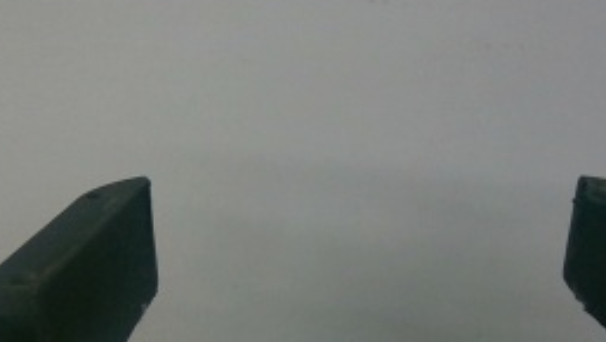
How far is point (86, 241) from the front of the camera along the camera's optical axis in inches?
2.92

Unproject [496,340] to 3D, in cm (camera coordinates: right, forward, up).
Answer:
(5.3, 13.8, -4.6)

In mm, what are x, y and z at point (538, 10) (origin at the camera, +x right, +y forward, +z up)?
(92, 197, 63)

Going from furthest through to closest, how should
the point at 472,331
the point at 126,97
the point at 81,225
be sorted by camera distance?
the point at 126,97 → the point at 472,331 → the point at 81,225

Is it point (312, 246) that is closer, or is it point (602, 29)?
point (312, 246)

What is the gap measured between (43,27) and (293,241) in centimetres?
16.0

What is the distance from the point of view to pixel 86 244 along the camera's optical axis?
74 mm

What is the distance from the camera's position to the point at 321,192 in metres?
0.169

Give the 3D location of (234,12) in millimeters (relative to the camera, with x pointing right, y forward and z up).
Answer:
(-29, 220, 68)

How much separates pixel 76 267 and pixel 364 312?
94 millimetres

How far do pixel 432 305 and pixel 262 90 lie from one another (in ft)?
0.327

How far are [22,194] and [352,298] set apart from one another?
0.407 ft

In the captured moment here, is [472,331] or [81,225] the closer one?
[81,225]

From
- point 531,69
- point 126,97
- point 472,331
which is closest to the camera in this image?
point 472,331

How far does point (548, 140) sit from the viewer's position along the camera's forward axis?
0.551ft

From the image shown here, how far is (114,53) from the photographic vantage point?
0.217 m

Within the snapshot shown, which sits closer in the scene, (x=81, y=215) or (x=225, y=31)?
(x=81, y=215)

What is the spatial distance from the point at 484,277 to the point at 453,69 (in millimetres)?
80

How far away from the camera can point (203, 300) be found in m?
0.155

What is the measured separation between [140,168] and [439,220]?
0.345 ft

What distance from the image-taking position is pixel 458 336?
140 millimetres

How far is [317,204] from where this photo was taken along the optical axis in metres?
0.167

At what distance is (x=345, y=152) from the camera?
17.6 centimetres
